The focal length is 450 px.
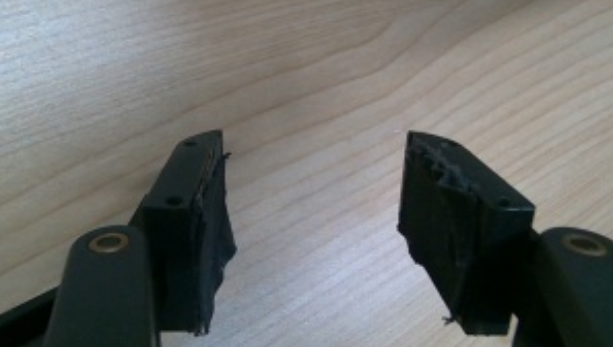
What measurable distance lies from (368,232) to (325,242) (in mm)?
17

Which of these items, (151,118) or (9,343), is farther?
(151,118)

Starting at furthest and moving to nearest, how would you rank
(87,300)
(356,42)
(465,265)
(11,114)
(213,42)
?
(356,42) → (213,42) → (11,114) → (465,265) → (87,300)

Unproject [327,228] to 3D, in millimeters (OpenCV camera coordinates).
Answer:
(6, 17, 144)

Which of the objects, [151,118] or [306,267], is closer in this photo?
[151,118]

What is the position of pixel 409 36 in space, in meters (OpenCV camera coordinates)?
(0.035, -0.047, 0.155)

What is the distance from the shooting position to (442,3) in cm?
16.1

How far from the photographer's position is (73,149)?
108 mm

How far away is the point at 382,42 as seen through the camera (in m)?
0.15

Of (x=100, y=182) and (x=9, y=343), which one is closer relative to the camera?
(x=9, y=343)

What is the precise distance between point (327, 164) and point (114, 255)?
86 mm

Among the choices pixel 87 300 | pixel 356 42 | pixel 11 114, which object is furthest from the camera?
pixel 356 42

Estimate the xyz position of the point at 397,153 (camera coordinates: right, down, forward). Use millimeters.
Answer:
(30, -7, 155)

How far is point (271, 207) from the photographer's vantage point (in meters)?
0.14

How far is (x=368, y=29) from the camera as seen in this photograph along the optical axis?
0.15 metres

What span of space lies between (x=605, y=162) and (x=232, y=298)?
0.589 ft

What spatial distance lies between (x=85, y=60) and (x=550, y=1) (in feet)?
0.59

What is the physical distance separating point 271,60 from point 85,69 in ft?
0.17

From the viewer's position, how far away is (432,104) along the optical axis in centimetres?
16.2

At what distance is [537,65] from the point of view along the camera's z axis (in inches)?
7.33

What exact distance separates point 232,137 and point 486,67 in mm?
104

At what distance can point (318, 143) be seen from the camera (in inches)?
5.55

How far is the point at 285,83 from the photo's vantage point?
5.29 inches
